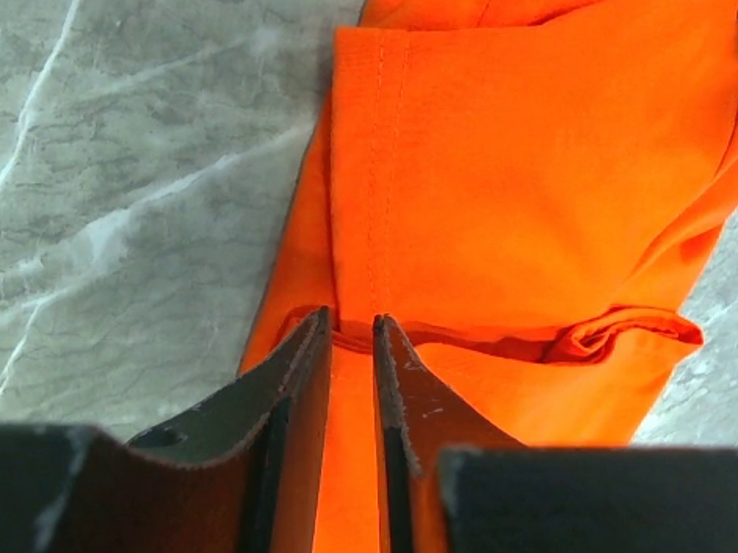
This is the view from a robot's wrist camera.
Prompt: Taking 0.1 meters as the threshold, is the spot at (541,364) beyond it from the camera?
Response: Yes

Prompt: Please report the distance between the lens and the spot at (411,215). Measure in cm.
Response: About 18.7 centimeters

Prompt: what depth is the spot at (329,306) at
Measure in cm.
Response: About 19.7 centimeters

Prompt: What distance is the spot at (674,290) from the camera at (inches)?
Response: About 11.7 inches

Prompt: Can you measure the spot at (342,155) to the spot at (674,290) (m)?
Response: About 0.208 meters

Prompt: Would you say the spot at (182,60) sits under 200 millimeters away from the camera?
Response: Yes

